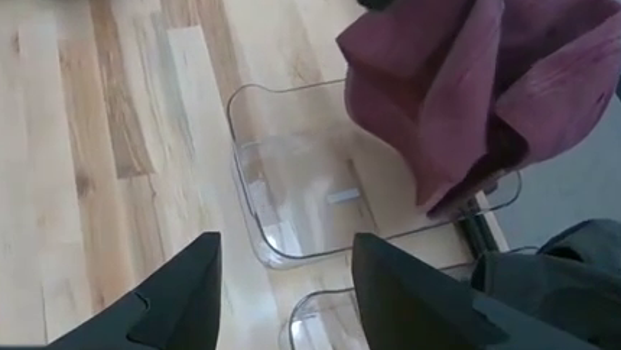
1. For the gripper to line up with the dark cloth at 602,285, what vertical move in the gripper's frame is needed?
About 121 mm down.
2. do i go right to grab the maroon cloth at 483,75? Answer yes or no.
Yes
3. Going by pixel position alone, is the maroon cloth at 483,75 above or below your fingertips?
The maroon cloth at 483,75 appears above the fingertips in the 2D image.
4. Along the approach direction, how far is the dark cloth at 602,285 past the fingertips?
Roughly 159 mm.
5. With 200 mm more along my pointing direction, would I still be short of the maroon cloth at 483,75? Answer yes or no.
Yes
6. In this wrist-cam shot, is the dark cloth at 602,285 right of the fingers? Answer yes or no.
Yes
